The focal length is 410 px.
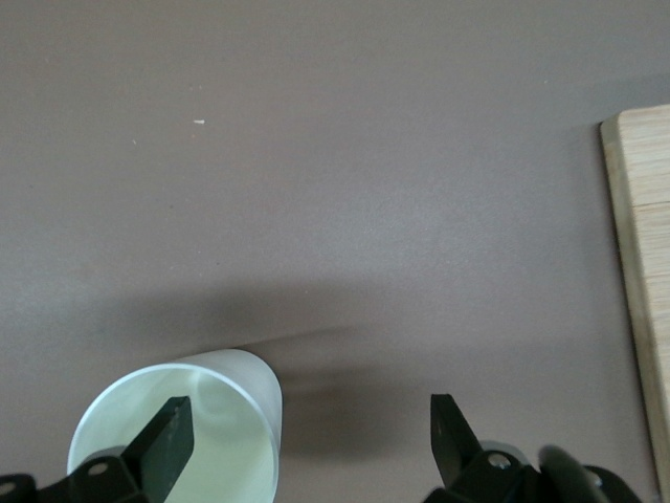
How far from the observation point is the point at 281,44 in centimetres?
23.2

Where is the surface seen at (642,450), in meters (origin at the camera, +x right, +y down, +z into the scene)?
(0.165, 0.106, 0.217)

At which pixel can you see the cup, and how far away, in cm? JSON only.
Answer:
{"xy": [242, 389], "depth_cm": 14.7}

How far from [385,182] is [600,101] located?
131mm

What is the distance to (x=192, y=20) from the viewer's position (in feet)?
0.77

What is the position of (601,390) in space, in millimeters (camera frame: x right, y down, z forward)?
(144, 75, 219)

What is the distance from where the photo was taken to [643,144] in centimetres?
21.2

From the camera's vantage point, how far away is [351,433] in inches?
8.68

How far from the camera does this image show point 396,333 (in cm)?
22.3

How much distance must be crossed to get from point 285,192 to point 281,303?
0.203 ft

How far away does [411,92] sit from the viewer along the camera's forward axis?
9.03 inches

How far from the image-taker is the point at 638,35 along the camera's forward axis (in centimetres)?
22.9

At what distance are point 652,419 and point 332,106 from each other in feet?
0.80

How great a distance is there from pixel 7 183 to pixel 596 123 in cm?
33.7

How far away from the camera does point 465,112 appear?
0.23 m
